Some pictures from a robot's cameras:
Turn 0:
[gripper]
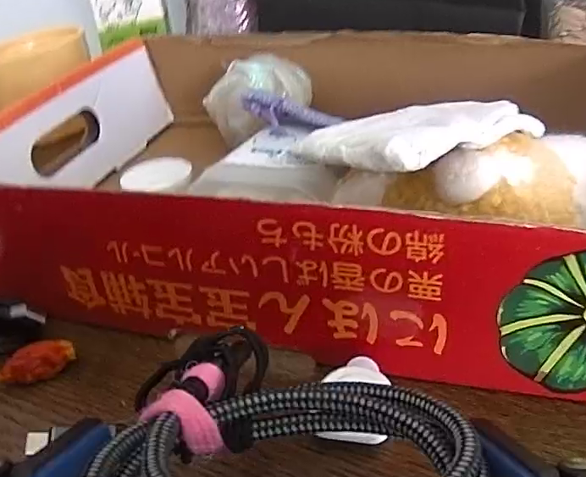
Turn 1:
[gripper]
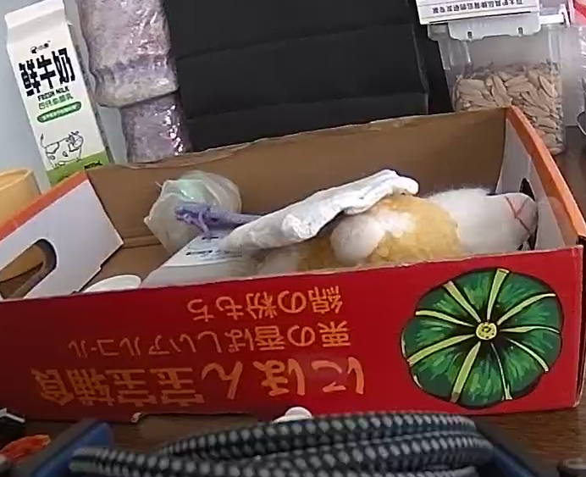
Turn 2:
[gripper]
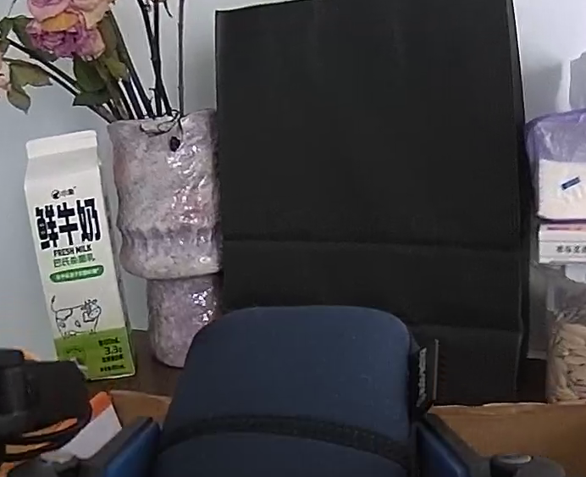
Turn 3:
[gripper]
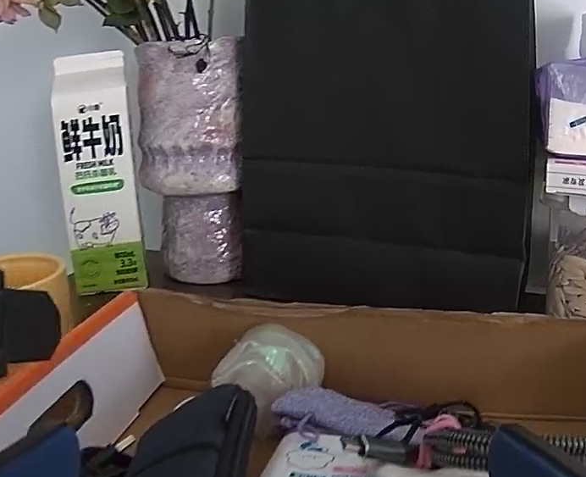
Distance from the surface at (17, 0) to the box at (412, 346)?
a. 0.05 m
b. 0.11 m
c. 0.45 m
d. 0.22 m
c
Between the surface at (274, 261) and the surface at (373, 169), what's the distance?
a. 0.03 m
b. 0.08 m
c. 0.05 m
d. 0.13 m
d
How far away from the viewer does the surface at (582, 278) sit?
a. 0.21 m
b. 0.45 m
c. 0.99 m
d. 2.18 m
b
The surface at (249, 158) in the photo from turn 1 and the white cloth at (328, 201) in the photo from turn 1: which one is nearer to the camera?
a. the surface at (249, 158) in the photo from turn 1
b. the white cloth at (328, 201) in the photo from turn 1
b
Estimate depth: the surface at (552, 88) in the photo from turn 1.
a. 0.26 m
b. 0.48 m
b
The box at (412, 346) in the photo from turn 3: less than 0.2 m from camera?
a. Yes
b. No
b
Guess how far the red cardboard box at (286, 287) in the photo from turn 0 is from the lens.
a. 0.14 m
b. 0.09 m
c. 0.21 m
c
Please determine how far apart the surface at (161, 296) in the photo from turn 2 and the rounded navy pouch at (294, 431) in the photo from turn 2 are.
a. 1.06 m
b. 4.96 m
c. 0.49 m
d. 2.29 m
c
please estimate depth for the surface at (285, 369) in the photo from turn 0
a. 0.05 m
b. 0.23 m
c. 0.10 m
b
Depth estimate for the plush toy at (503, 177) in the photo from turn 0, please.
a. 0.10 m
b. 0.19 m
b
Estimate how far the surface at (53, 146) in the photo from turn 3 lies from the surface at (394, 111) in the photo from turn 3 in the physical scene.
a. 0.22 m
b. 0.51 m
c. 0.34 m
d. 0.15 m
b
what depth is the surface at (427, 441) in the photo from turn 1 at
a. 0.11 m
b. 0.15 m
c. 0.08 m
a
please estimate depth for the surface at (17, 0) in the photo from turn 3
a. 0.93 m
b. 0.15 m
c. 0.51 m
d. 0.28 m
c
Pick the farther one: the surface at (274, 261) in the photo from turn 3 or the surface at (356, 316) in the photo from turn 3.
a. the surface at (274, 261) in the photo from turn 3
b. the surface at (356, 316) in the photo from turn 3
a
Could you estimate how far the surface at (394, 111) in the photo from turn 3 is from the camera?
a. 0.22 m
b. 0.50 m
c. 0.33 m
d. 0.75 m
b
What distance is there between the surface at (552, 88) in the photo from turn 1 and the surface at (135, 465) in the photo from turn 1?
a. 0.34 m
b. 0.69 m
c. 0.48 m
c
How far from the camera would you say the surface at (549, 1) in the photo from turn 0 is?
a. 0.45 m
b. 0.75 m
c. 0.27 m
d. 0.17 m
a
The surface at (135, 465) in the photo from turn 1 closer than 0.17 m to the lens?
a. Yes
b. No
a
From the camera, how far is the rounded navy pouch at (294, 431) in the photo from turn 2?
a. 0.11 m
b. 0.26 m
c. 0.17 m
a
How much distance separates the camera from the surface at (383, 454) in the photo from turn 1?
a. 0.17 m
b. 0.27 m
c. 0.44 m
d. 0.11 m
d
